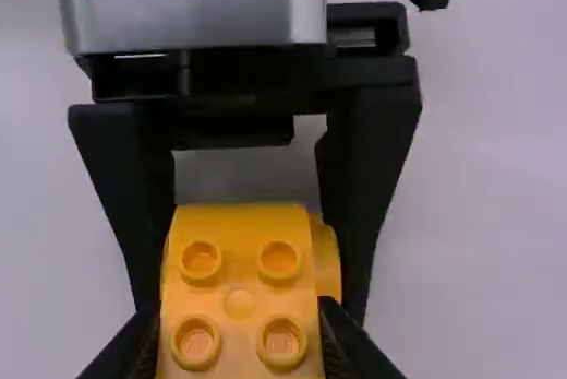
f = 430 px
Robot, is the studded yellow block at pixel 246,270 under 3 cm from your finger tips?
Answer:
yes
